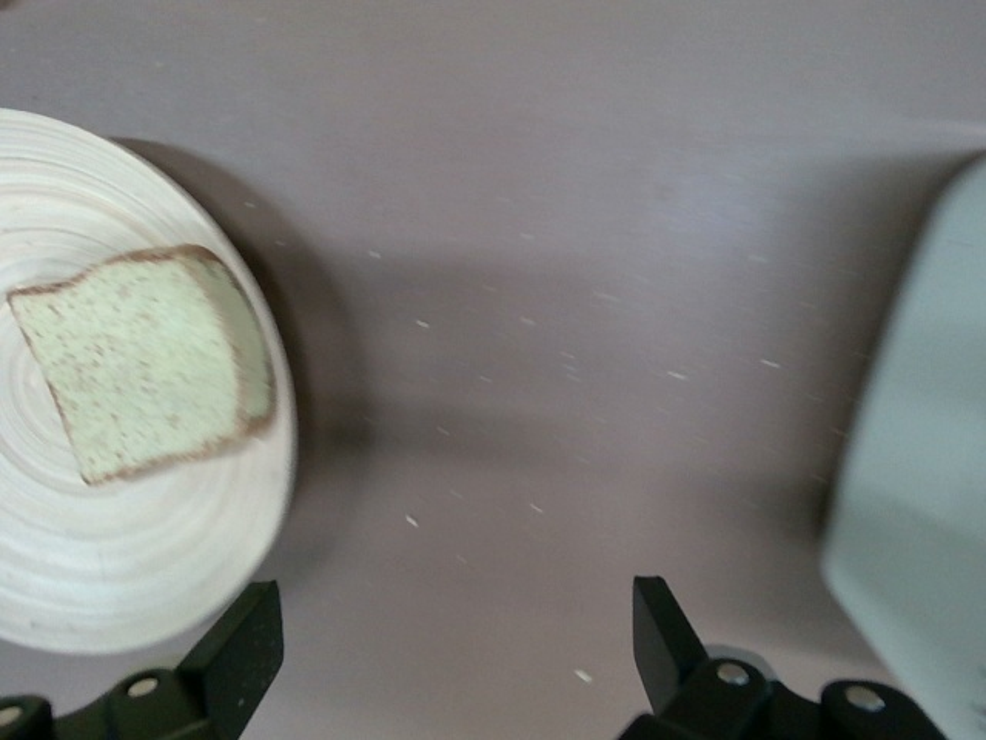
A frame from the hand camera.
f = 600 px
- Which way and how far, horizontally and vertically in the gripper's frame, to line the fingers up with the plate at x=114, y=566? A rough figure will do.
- The gripper should go 23 centimetres left and 8 centimetres down.
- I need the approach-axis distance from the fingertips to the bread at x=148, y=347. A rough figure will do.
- Around 16 centimetres forward.
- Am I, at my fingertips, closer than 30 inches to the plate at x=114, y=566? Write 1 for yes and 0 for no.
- 1
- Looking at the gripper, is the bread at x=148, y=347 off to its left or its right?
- Left, as far as I can tell.
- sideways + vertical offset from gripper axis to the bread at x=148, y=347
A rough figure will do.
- Shift 17 centimetres left and 6 centimetres up.
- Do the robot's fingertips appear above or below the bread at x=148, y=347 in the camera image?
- The robot's fingertips appear below the bread at x=148, y=347 in the camera image.
